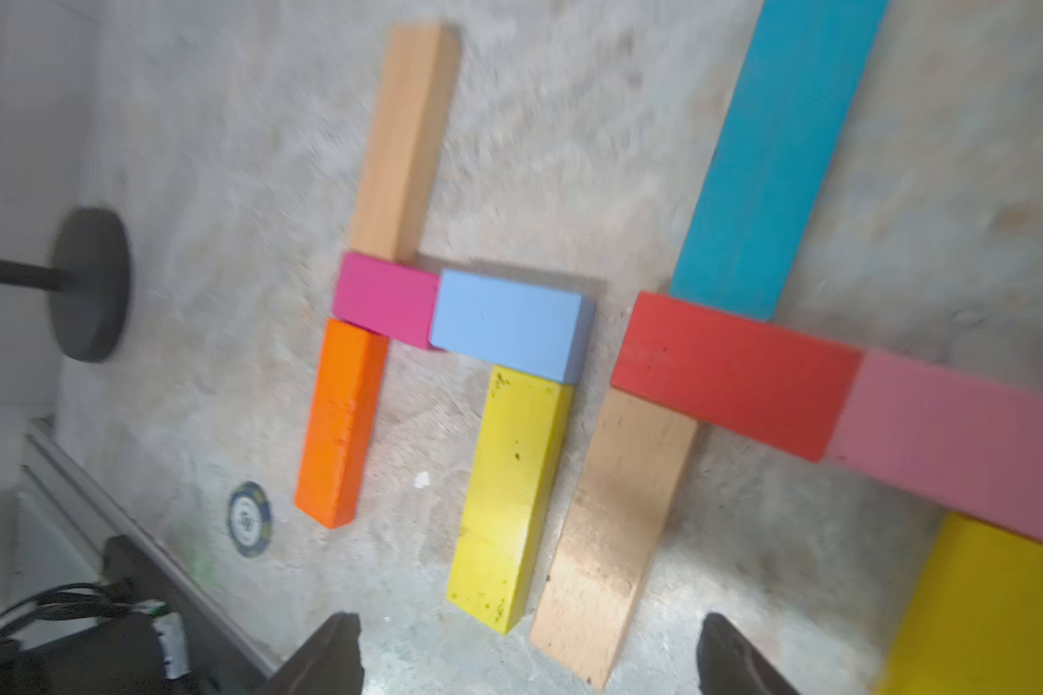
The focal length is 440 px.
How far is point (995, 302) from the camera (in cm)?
11.1
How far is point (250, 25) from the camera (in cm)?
26.4
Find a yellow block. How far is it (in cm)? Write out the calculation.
Location: (527, 402)
Edge pixels: (480, 620), (533, 377)
Apparent size = sqrt((533 - 480)^2 + (620 - 377)^2) = 249 px
Real size ≈ 8.7 cm
Depth = focal length * real size / apparent size = 440 * 8.7 / 249 = 15.4 cm
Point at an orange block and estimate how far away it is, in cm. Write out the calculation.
Location: (351, 364)
Edge pixels: (320, 522), (359, 328)
Apparent size = sqrt((359 - 320)^2 + (522 - 328)^2) = 198 px
Real size ≈ 8.8 cm
Depth = focal length * real size / apparent size = 440 * 8.8 / 198 = 19.6 cm
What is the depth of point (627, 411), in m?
0.141
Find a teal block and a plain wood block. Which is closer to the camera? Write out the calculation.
Teal block: pixel (818, 26), depth ≈ 11.6 cm
Plain wood block: pixel (642, 441), depth ≈ 13.9 cm
Depths: 11.6 < 13.9
Answer: teal block
